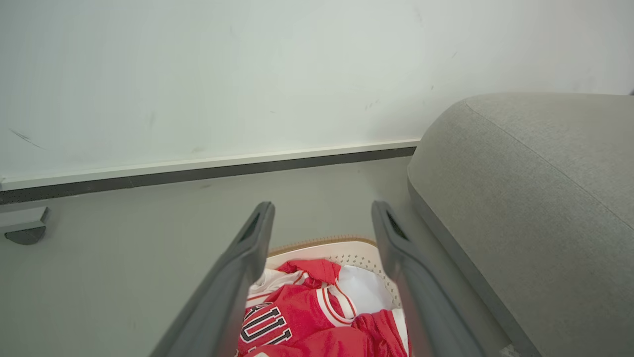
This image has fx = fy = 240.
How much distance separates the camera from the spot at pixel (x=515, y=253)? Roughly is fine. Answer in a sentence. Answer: From the lens, the spot at pixel (x=515, y=253) is about 15 in away.
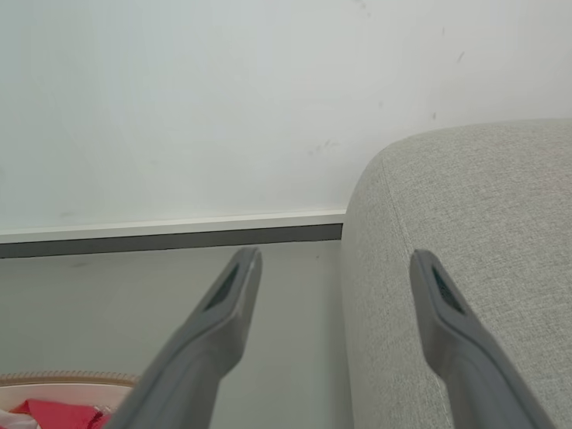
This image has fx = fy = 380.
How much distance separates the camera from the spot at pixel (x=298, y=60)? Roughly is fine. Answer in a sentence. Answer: From the lens, the spot at pixel (x=298, y=60) is about 23 in away.
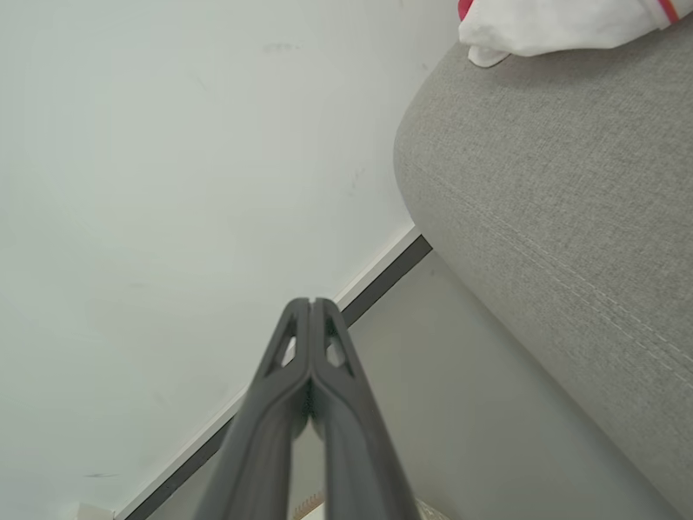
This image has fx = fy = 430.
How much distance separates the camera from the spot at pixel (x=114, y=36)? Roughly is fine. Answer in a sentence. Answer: From the lens, the spot at pixel (x=114, y=36) is about 21 in away.
